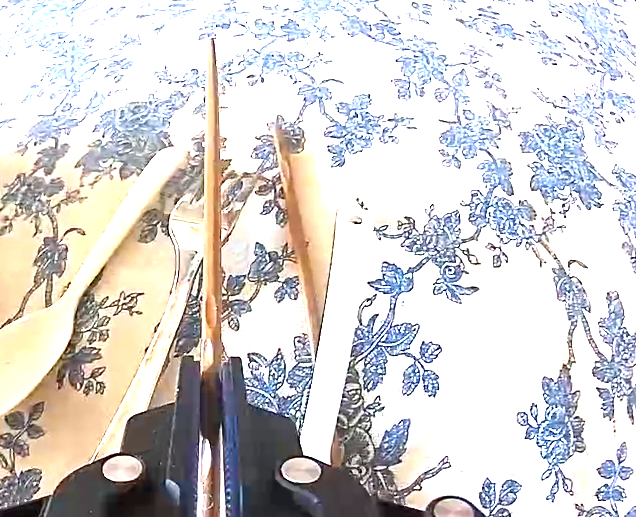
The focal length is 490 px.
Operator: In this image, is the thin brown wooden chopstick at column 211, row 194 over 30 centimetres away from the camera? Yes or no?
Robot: no
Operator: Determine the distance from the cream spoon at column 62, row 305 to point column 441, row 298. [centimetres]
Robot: 15.3
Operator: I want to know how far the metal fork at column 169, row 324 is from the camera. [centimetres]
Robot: 18.1
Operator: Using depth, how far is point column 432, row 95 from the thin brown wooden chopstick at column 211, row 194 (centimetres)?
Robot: 15.8
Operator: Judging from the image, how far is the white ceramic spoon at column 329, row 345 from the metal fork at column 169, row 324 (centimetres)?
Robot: 6.1
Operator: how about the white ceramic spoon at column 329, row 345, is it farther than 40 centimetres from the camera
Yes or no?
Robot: no
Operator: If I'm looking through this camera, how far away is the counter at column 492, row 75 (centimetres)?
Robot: 27.6
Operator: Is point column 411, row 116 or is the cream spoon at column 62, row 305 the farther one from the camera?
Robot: point column 411, row 116
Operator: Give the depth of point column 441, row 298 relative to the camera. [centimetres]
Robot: 19.3
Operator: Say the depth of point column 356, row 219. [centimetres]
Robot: 21.2
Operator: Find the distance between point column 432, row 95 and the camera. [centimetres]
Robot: 26.1
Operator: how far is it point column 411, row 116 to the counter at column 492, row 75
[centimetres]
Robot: 7.5
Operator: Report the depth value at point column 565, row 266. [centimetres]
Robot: 20.3
